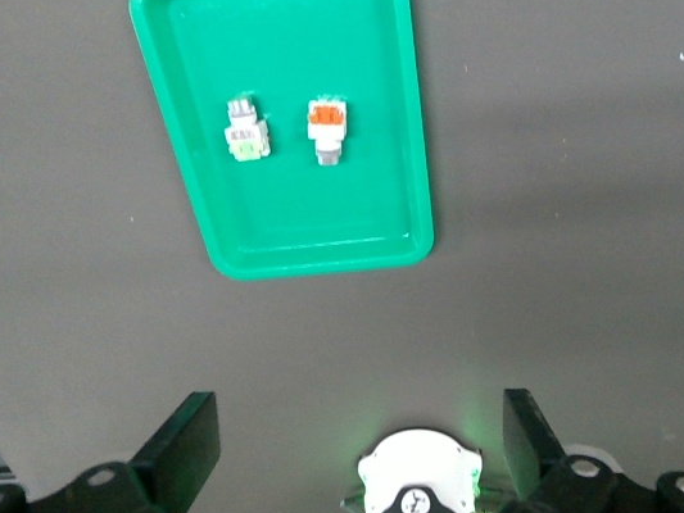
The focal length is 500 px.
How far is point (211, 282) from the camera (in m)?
0.633
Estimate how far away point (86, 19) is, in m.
0.498
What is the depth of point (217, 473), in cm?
79.4
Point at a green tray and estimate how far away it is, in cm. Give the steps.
Pixel: (289, 28)
Edges: (169, 132), (418, 97)
Span in the image = √((418 − 169)² + (132 − 97)²) = 251 px
True span ≈ 26.2 cm
Depth = focal length × true span / span in the image = 500 × 26.2 / 251 = 52.2 cm
